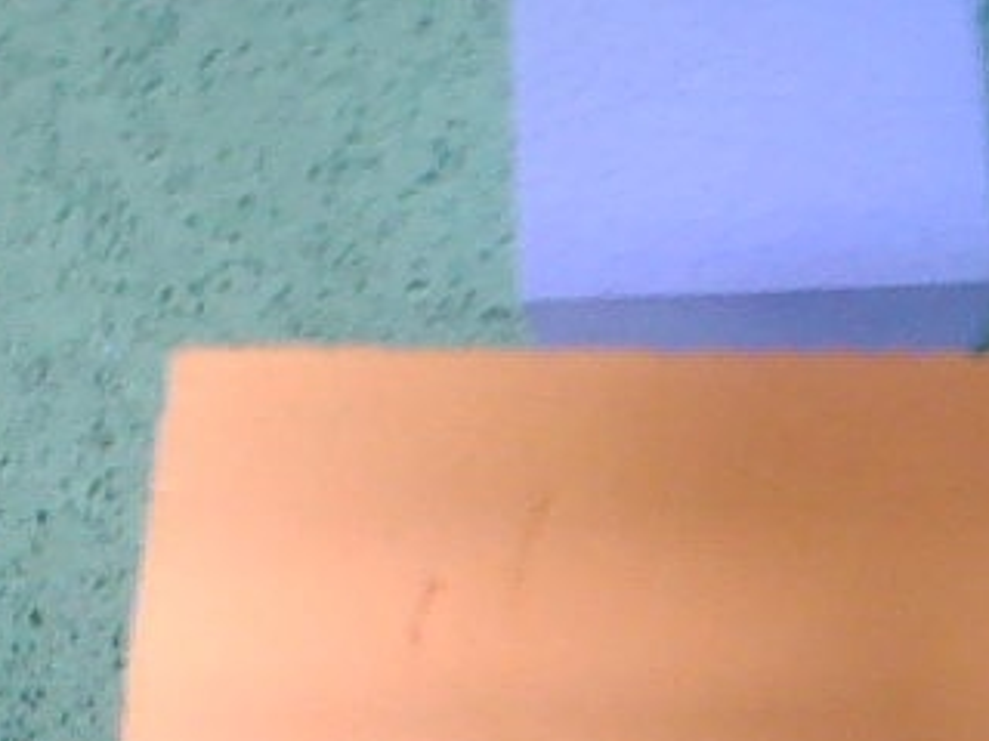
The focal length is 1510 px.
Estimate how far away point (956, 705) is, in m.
0.094
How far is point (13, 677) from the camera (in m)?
0.245
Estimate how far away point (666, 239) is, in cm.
19.0
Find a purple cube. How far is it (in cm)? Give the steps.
Pixel: (761, 155)
Edges: (518, 118), (987, 101)
Size in pixels = √((987 - 518)² + (118 - 101)²) = 469 px
True size ≈ 6.0 cm
Depth = focal length · true size / size in pixels = 1510 · 6.0 / 469 = 19.3 cm
